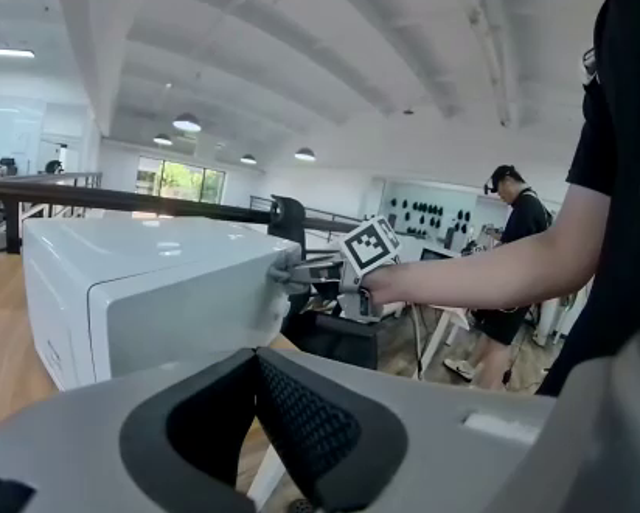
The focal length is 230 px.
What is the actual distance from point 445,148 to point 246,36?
4247 mm

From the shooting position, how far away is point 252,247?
1.299 feet

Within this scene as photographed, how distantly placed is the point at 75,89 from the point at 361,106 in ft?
19.018

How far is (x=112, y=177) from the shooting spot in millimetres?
3728

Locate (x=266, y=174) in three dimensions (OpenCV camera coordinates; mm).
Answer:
(-1277, -2031, 5503)

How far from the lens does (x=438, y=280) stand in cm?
36.0

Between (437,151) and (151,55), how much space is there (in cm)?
573.2

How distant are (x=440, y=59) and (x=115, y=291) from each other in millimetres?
4380

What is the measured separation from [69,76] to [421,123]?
23.027ft

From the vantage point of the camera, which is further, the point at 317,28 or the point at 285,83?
the point at 285,83

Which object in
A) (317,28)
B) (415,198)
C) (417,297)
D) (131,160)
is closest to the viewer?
(417,297)

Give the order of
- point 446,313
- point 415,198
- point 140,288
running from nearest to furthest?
point 140,288, point 446,313, point 415,198

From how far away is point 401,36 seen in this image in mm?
2409

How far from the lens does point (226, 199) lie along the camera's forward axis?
16.916 feet

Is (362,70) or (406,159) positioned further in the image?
(406,159)

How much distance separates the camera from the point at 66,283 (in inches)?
5.32

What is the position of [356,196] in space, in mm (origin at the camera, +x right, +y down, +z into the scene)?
(931, -1452, 5799)

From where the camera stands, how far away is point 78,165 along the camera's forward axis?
275.8 cm

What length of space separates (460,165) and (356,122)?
2493 millimetres

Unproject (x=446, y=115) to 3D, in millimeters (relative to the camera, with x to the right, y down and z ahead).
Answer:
(2741, -2743, 4282)

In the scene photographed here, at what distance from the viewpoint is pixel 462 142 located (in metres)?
4.315

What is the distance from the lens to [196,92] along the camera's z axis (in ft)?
12.222

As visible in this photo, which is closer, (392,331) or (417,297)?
(417,297)
